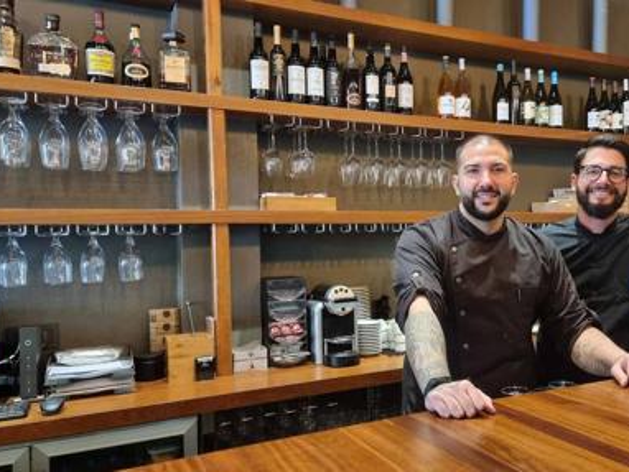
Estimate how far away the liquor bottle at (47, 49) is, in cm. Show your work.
Opposite edges: (50, 13), (50, 76)
True size ≈ 24.0 cm
Apparent size = 76 - 13 = 63 px
Focal length ≈ 590 px
Distance from the camera = focal length · true size / apparent size = 590 · 24.0 / 63 = 224.8 cm
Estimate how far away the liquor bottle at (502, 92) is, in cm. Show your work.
Opposite edges: (499, 62), (501, 123)
True size ≈ 34.7 cm
Apparent size = √((501 - 499)² + (123 - 62)²) = 61 px
Distance from the camera = focal length · true size / apparent size = 590 · 34.7 / 61 = 335.6 cm
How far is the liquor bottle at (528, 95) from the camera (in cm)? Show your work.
Opposite edges: (528, 66), (527, 125)
True size ≈ 32.9 cm
Apparent size = √((528 - 527)² + (125 - 66)²) = 59 px
Distance from the camera = focal length · true size / apparent size = 590 · 32.9 / 59 = 329.0 cm
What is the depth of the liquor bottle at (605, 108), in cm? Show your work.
Opposite edges: (606, 79), (604, 131)
True size ≈ 31.4 cm
Apparent size = √((606 - 604)² + (131 - 79)²) = 52 px
Distance from the camera = focal length · true size / apparent size = 590 · 31.4 / 52 = 356.3 cm
